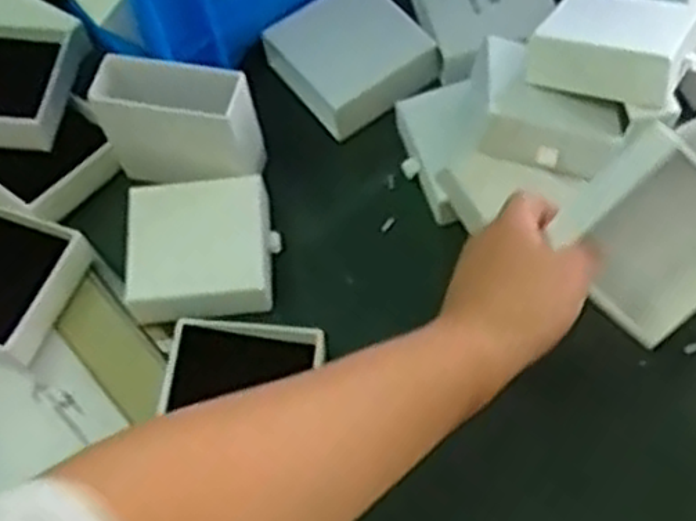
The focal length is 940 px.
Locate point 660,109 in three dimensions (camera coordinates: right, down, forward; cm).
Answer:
(18.9, -9.1, 56.4)

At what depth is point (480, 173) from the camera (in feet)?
2.061

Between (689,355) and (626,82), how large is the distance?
173 mm

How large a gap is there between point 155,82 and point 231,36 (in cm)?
7.9

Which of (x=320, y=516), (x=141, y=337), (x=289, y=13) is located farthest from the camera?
(x=289, y=13)

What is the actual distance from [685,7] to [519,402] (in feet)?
0.902

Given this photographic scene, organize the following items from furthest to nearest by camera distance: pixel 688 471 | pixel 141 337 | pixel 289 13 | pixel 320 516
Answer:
pixel 289 13 → pixel 141 337 → pixel 688 471 → pixel 320 516

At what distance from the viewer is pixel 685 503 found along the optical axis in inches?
22.02

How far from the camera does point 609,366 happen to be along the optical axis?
1.904 ft

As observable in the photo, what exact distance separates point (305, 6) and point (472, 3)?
0.416ft

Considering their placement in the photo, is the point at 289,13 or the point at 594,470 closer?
the point at 594,470

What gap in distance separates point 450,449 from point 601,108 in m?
0.233

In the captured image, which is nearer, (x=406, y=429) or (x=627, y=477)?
(x=406, y=429)

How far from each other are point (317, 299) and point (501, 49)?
204 mm

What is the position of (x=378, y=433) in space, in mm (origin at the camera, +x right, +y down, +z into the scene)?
(14, 76, 414)

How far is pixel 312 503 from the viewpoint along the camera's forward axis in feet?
1.313

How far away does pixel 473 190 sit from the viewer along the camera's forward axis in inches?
24.72

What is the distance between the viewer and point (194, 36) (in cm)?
66.0

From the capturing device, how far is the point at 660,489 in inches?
22.16

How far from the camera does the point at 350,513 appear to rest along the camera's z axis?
1.357ft

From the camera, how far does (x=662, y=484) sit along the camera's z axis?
22.20 inches

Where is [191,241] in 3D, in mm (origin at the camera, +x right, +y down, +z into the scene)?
(-102, -13, 626)
